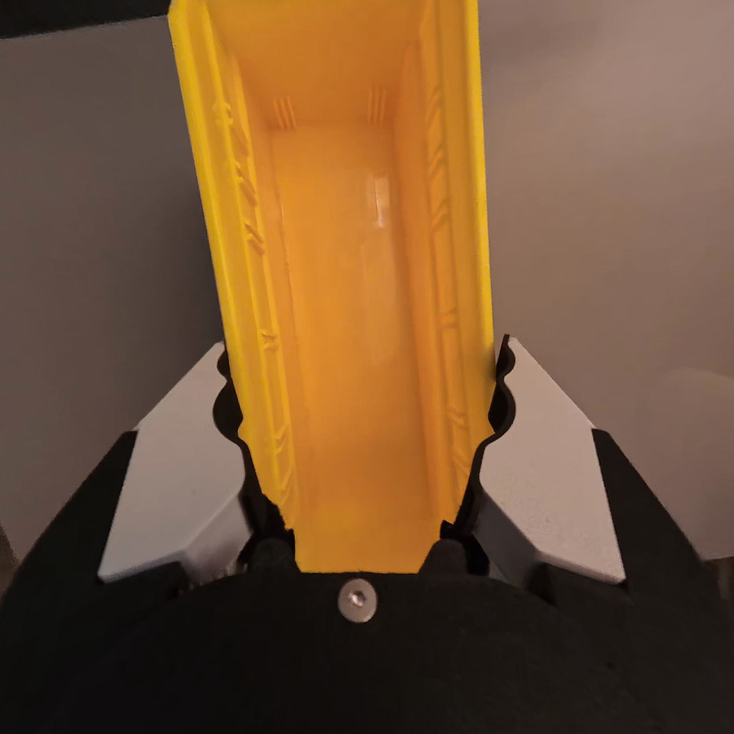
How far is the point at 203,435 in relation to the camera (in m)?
0.08

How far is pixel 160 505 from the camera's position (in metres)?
0.07

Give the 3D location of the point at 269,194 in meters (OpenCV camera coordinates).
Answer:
(-0.053, -0.093, 0.183)

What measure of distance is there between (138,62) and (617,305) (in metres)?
0.45

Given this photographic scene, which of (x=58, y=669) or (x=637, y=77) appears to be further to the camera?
(x=637, y=77)

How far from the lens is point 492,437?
0.08m

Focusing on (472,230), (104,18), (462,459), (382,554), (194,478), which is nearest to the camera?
(194,478)

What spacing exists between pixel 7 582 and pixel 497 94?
193.8 cm

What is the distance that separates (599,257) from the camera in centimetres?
30.5

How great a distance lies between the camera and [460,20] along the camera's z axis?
121 mm

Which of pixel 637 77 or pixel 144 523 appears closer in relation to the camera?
pixel 144 523

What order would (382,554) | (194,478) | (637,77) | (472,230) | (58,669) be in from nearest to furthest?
(58,669)
(194,478)
(472,230)
(382,554)
(637,77)

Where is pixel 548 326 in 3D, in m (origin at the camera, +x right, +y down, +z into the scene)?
(0.171, -0.038, 0.318)

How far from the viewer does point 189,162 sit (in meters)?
0.27

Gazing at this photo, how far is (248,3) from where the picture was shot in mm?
136

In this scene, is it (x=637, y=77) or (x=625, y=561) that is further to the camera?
(x=637, y=77)

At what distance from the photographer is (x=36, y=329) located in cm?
29.8

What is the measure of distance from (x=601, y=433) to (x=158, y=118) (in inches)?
13.88

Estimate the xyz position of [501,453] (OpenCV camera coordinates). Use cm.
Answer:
(3.1, 2.0, 7.8)

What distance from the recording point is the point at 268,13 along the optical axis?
0.460 ft

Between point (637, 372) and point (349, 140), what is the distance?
13.28 inches

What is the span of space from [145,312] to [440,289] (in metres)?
0.27

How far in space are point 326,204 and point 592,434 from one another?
183 millimetres
